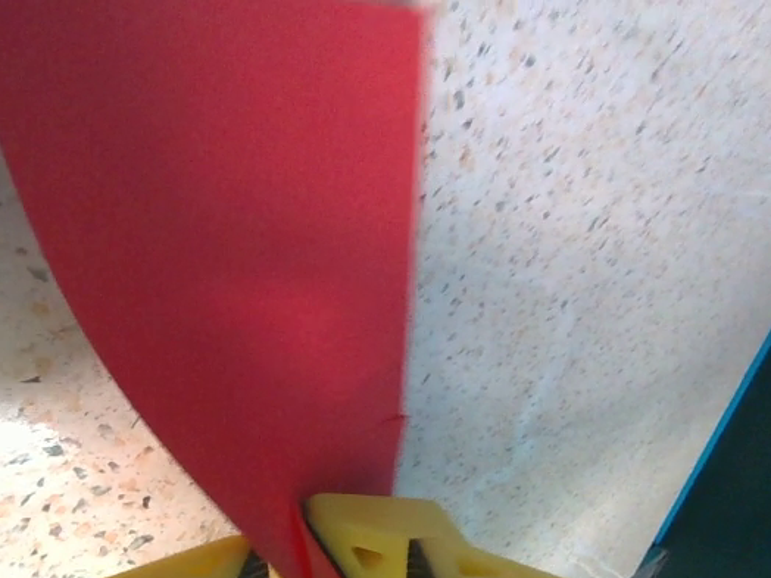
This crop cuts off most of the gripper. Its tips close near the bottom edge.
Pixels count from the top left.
How far forward along the tool axis does the red paper at (209, 155) sit relative to the gripper's fingertips in cm? Just the number.
Answer:
4.4
how do i move the hand so it points straight at the red paper at (209, 155), left/right and up/down
Report lengths in cm. Just the number. Use signs: + is right and up.
Answer:
(-2.5, 5.7)
